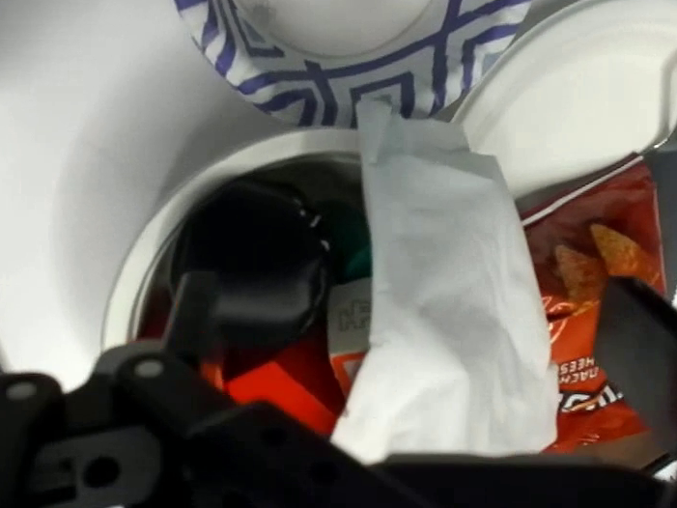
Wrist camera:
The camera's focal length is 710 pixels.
The distance separating the surface at (389, 227) and the surface at (180, 352) is roughly 110 millimeters.
Of the two, the surface at (582, 505) and the surface at (117, 54), the one nearest the camera is the surface at (582, 505).
The surface at (197, 54) and the surface at (117, 54) are 30 millimeters apart.
Subtracting the depth of the surface at (180, 352) from that of the surface at (197, 54) gives 145 millimeters.
From the camera's viewpoint, the farther of the surface at (389, 227) and the surface at (314, 75) is the surface at (314, 75).
The surface at (357, 356) appears at a camera distance of 226 millimeters.
